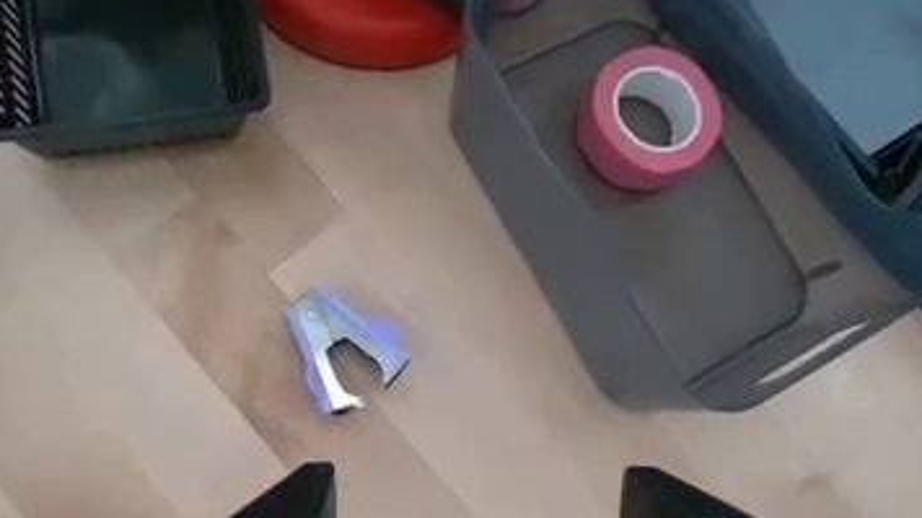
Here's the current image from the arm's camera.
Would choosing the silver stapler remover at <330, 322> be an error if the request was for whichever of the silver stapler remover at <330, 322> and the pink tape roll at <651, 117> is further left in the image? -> No
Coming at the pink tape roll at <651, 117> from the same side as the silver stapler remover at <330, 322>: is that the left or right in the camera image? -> Left
